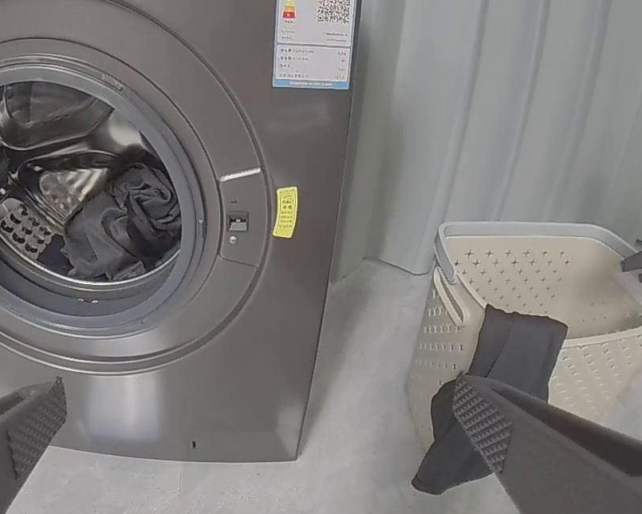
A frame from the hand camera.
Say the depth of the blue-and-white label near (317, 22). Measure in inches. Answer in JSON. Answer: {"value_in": 12.0}
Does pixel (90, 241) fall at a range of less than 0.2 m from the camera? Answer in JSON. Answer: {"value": false}
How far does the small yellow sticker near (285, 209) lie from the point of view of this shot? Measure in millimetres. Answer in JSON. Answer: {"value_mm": 397}
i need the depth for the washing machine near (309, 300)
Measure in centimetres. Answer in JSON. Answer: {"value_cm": 46.9}
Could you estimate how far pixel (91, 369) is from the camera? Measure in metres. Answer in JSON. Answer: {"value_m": 0.494}
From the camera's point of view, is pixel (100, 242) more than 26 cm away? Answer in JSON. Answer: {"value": true}
